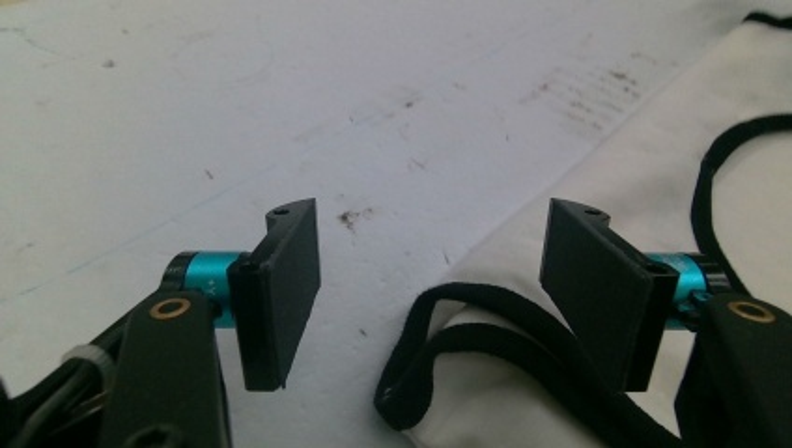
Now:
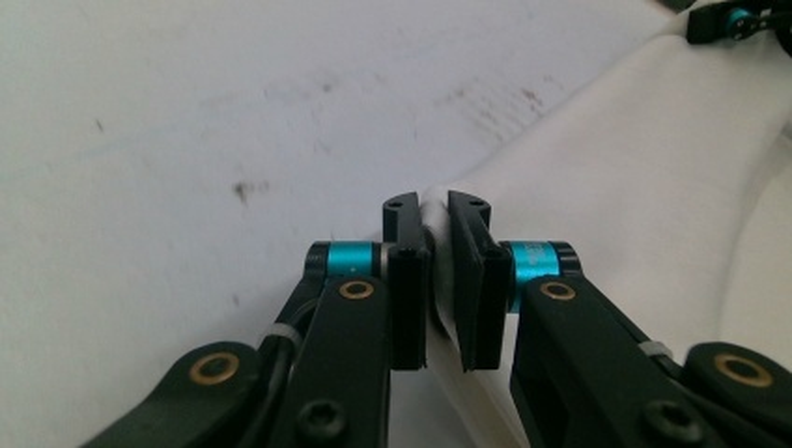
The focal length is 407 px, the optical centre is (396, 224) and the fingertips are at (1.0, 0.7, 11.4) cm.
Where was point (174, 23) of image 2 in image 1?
[257, 67]
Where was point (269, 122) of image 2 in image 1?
[360, 146]
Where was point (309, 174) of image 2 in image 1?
[409, 193]
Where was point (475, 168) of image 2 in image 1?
[578, 165]
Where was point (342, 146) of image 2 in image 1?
[436, 160]
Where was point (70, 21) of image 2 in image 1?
[169, 82]
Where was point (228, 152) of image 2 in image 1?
[327, 182]
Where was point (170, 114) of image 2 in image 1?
[269, 154]
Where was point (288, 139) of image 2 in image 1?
[381, 160]
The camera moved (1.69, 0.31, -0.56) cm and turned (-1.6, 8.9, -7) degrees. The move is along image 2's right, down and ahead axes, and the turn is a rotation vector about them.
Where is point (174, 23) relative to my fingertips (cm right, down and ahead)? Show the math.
In image 1: (257, 67)
Lens distortion: small
With the camera's turn undone = (257, 67) rotated by (1.6, -8.9, 7) degrees = (203, 22)
Shift in x = 203 - 174 = 29 px
Pixels from centre = 203 - 396 = -193 px
Depth = (focal length × move right - pixels from centre × move ahead) / shift = (407 × 1.69 - (-193) × (-0.56)) / 29 = (687.83 - 108.08) / 29 = 579.75 / 29 = 20.0 cm
Right of the camera ≈ -11.0 cm
Down from the camera ≈ -10.0 cm
From the fingertips = (right, down, depth) - fingertips = (-11.0, -10.0, 20.0) - (1.0, 0.7, 11.4) = (-12.0, -10.7, 8.6) cm
Would closing now pinch that exact spot? no
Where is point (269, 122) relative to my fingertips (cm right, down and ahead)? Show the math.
In image 1: (360, 146)
Lens distortion: small
With the camera's turn undone = (360, 146) rotated by (1.6, -8.9, 7) degrees = (306, 124)
Shift in x = 306 - 269 = 37 px
Pixels from centre = 306 - 396 = -90 px
Depth = (focal length × move right - pixels from centre × move ahead) / shift = (407 × 1.69 - (-90) × (-0.56)) / 37 = (687.83 - 50.4) / 37 = 637.43 / 37 = 17.2 cm
Right of the camera = (x - centre x) × depth / focal length = (269 - 396) × 17.2 / 407 = -5.4 cm
Down from the camera = (y - centre y) × depth / focal length = (122 - 224) × 17.2 / 407 = -4.3 cm
From the fingertips = (right, down, depth) - fingertips = (-5.4, -4.3, 17.2) - (1.0, 0.7, 11.4) = (-6.4, -5.0, 5.8) cm
Would closing now pinch that exact spot? no
